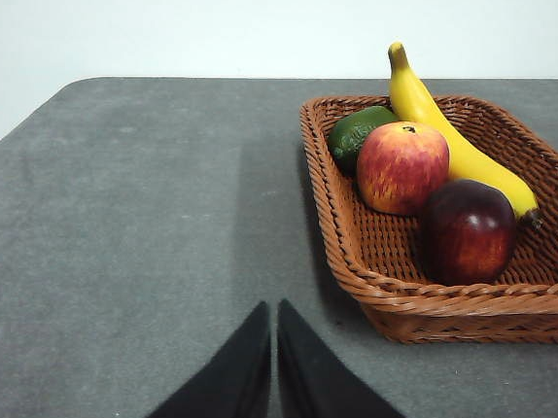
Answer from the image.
| the banana distance to camera | 399 mm. |
| depth at the green fruit | 390 mm. |
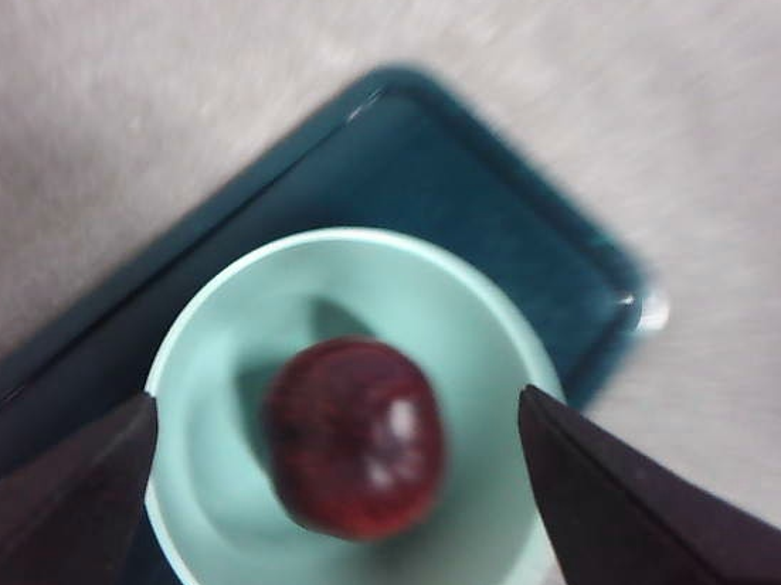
| the teal bowl distance to camera | 228 mm. |
| depth at the dark tray | 283 mm. |
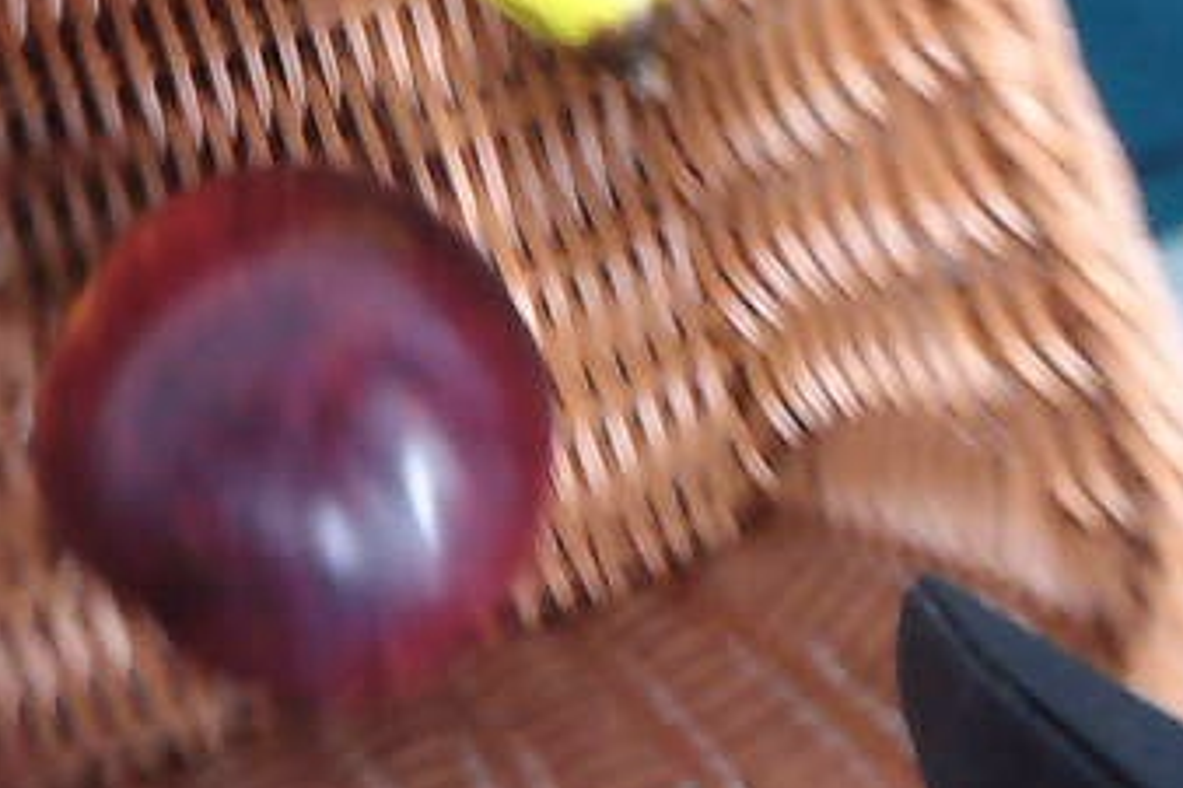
| the shiny dark purple plum distance to camera | 165 mm. |
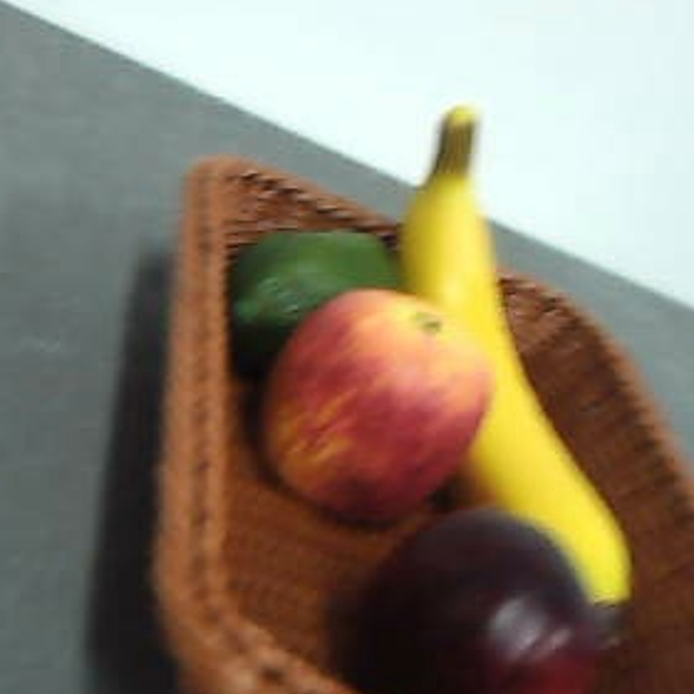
| the apple at [380, 385] distance to camera | 337 mm. |
